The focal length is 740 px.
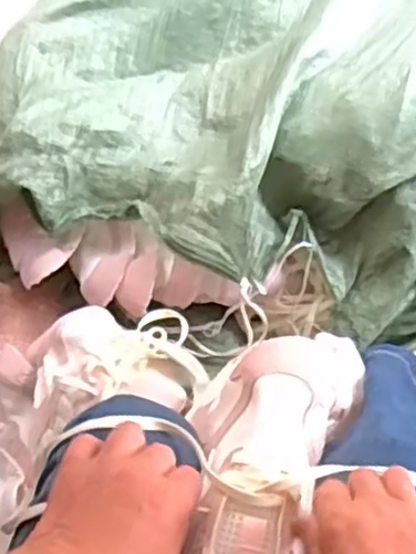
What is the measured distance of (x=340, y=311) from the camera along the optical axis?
2.843 feet

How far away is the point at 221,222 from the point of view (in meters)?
0.788

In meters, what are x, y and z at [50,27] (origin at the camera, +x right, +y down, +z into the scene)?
(-0.180, -0.287, 0.923)

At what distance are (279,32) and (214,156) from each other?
0.171 metres

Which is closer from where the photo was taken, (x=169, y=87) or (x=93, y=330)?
(x=93, y=330)

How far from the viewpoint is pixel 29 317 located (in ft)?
3.293

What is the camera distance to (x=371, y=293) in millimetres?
849

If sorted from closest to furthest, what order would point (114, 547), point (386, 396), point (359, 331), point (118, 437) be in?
point (114, 547), point (118, 437), point (386, 396), point (359, 331)

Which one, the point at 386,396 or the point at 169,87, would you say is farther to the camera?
the point at 169,87

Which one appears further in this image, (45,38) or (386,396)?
(45,38)

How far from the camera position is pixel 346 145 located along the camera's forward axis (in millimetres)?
796

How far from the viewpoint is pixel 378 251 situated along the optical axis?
0.829 meters

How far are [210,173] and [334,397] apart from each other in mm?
370

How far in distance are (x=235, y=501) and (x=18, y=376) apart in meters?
0.425

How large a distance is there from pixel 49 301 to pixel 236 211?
1.125 feet

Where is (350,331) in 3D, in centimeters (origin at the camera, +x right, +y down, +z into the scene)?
(17.0, 6.5, 86.7)

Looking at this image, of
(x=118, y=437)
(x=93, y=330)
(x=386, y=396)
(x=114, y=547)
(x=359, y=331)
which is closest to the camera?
(x=114, y=547)

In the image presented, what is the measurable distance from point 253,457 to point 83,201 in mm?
490

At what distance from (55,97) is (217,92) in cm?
18.1

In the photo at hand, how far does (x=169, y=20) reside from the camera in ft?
3.013

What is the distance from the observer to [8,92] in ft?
2.982

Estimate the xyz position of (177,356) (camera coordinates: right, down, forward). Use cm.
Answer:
(-2.9, 7.9, 72.0)

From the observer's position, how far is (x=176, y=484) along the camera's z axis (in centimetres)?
40.7
